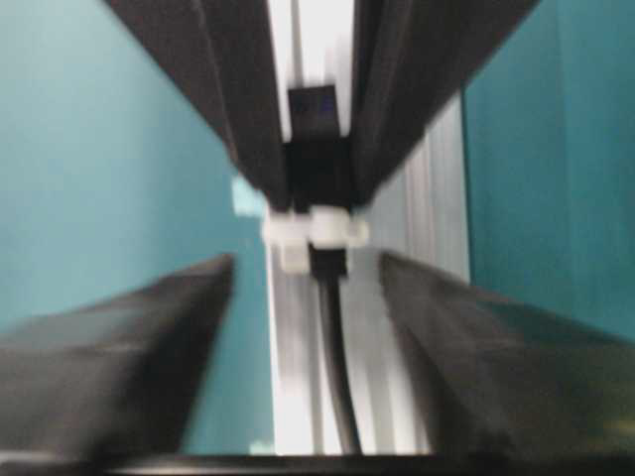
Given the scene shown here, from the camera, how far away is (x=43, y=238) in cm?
20.9

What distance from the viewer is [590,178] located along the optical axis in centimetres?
21.8

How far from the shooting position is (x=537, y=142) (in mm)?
217

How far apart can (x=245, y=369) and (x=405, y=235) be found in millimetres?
70

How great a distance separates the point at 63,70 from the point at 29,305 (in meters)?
0.077

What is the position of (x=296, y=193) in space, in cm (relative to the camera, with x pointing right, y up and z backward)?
(-0.4, 1.2, -14.4)

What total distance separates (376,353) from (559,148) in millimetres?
96

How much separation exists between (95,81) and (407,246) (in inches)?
4.49

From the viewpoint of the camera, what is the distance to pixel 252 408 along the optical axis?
213 mm

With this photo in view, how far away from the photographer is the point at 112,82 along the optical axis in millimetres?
210

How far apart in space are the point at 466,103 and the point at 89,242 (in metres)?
0.133

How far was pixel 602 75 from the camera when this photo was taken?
0.717 ft

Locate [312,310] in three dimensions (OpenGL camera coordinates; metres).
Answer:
(-0.001, -0.018, -0.188)

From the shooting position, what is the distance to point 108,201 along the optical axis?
21.0cm

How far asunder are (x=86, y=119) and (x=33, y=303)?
2.46 inches

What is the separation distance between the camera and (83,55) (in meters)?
0.210

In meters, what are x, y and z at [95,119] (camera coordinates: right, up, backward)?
(-0.071, 0.042, -0.210)

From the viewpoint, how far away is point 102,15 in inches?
8.26
